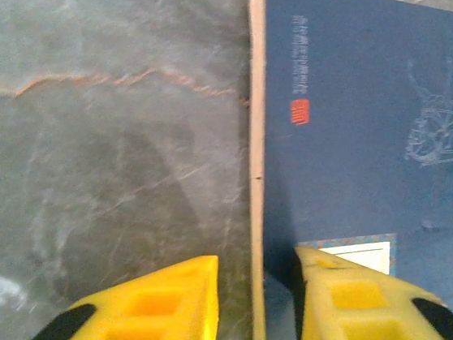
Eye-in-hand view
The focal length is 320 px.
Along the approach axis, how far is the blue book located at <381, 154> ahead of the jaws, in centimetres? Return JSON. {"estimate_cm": 2.6}
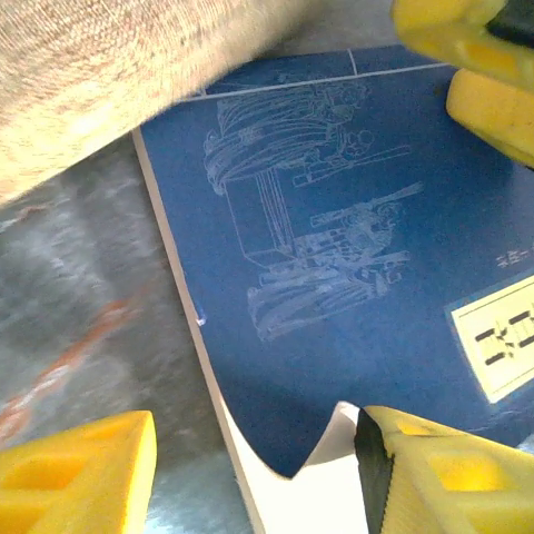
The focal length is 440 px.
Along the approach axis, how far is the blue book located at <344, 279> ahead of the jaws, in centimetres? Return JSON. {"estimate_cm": 4.2}
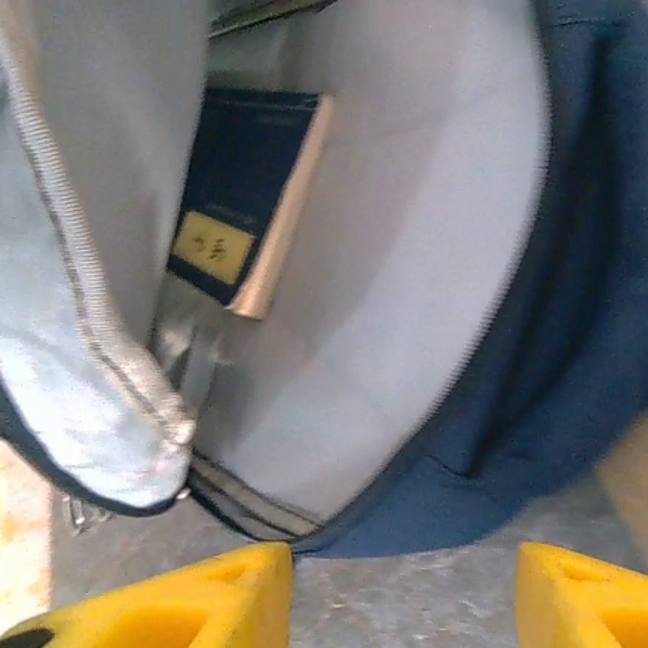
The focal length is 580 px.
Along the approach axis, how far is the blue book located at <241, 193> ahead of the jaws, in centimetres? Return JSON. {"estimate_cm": 26.0}
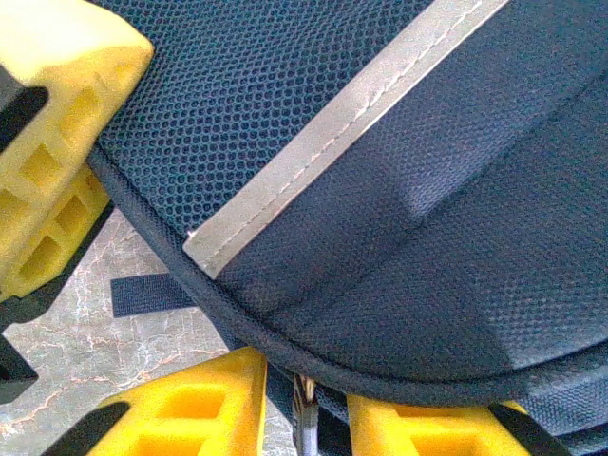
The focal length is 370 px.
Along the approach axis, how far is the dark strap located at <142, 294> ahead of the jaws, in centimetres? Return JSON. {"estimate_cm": 14.7}
